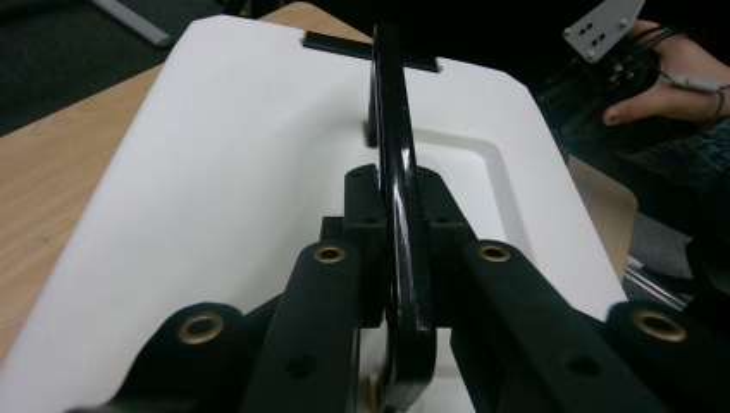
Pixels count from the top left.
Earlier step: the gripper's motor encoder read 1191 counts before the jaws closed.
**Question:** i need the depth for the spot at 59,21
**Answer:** 1.521 meters

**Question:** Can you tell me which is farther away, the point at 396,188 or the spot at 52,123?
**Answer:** the spot at 52,123

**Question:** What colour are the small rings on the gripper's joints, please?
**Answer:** Brass or gold

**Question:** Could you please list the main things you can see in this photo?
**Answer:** A black gripper holding a thin, glossy black object, a large white plastic item on a wooden surface, and a person's hand holding a dark device.

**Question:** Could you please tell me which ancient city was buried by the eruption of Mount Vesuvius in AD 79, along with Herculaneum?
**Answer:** Pompeii

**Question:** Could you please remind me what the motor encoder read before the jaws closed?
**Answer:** 1191 counts

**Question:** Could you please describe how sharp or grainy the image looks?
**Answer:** Slightly soft and grainy

